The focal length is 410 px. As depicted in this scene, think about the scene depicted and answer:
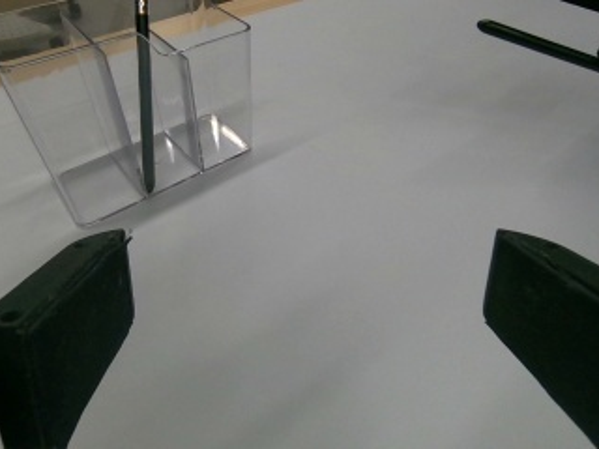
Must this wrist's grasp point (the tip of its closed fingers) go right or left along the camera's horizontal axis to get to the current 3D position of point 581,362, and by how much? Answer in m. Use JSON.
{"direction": "right", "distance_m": 0.047}

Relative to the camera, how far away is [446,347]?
0.20 meters

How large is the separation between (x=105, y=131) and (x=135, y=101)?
0.071ft

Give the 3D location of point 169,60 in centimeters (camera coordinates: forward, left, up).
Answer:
(19.9, 6.6, 8.3)

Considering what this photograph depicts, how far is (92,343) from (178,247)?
0.15 m

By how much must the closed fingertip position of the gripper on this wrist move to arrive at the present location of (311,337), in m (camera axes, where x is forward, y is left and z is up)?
(0.081, -0.004, -0.047)

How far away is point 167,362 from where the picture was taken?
18.0 centimetres

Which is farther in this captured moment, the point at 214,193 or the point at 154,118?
the point at 214,193

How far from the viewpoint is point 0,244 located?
21.6cm

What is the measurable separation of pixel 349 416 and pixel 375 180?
0.496ft

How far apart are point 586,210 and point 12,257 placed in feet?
1.12

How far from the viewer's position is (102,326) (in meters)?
0.08

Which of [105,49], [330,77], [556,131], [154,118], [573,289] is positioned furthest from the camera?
[330,77]

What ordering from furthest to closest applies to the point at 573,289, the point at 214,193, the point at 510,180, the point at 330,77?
the point at 330,77
the point at 510,180
the point at 214,193
the point at 573,289

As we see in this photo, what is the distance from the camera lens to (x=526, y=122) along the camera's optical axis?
330 mm

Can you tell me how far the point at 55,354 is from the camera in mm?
62

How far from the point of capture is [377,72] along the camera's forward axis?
371 mm

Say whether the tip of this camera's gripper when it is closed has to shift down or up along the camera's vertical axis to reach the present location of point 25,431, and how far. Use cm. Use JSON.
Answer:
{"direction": "down", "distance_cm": 2.6}

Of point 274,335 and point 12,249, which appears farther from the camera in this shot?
point 12,249

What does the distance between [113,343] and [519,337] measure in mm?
85

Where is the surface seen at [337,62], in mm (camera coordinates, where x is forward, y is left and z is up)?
(378, -35, 150)

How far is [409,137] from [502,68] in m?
0.15

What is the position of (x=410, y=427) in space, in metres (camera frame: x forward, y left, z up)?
(0.171, -0.045, -0.084)

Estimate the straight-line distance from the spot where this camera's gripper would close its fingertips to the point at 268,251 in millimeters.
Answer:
116

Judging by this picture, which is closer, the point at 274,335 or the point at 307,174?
the point at 274,335

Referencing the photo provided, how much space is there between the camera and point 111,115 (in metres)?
0.20

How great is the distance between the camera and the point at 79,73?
0.17 m
